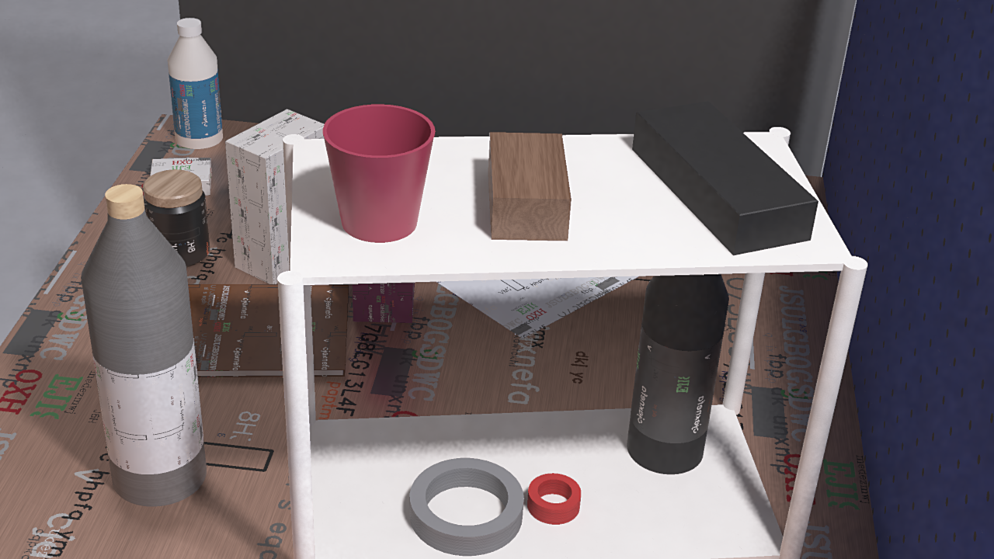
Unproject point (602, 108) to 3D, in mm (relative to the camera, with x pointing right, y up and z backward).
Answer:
(151, 245, -1991)

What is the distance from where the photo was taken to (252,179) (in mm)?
1525

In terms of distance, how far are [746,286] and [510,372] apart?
0.277 meters

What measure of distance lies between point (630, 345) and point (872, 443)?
0.957 feet

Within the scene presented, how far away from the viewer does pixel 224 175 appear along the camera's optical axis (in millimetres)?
1792

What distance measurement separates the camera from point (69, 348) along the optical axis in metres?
1.479

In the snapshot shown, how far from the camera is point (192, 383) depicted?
49.15 inches

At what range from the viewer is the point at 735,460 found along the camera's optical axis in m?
1.365

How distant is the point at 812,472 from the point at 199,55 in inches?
38.90

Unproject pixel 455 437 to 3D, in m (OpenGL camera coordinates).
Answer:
(-0.041, -0.156, -1.376)

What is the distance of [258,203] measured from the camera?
153.8 centimetres

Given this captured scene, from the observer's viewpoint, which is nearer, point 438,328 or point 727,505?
point 727,505

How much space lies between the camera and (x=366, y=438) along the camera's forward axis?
137.0cm

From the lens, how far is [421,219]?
110.9cm

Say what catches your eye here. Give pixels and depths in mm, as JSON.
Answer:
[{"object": "cup", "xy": [379, 182], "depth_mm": 1037}]

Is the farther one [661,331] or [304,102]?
[304,102]

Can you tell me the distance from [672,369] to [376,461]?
30.1 cm

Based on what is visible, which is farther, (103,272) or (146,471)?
(146,471)
